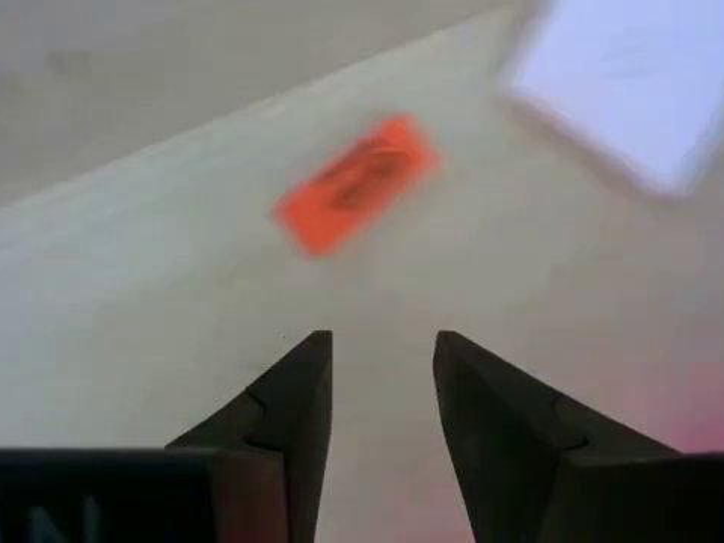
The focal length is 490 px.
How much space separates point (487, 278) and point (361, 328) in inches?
1.83

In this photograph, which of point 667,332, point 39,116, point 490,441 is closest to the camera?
point 490,441

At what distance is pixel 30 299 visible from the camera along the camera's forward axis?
132 mm

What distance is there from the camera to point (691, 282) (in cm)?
18.7

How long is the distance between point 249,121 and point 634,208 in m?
0.137

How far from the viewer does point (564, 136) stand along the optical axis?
6.70 inches

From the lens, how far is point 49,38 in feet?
0.424

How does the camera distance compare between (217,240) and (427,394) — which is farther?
(427,394)

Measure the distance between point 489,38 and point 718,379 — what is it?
15.6 centimetres

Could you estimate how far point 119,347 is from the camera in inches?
5.47

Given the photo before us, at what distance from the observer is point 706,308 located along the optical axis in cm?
19.0

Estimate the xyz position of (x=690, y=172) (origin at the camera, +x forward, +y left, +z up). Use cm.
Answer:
(18.2, -11.9, 3.6)

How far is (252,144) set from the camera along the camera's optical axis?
0.145 m

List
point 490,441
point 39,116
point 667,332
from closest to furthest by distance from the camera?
point 490,441, point 39,116, point 667,332

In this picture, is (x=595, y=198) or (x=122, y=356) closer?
(x=122, y=356)

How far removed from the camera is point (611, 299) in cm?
17.9

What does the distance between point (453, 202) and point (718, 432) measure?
0.469 ft

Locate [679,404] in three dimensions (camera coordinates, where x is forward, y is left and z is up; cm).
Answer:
(19.0, -12.1, -5.1)

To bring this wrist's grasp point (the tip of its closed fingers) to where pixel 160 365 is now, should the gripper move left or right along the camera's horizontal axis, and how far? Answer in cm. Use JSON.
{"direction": "left", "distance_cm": 6.5}

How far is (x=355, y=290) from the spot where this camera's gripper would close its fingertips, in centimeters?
4.8

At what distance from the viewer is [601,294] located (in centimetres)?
17.8

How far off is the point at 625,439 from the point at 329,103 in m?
0.121

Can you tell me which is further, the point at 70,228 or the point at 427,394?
the point at 427,394

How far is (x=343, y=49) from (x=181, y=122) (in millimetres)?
54

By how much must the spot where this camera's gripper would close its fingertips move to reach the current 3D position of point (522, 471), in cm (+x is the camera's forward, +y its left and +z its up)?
(-4.3, -1.7, -0.7)

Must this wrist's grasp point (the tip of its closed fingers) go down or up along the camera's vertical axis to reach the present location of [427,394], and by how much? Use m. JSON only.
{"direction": "down", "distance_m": 0.021}

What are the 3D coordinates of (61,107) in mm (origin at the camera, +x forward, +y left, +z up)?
(131, 84, 45)
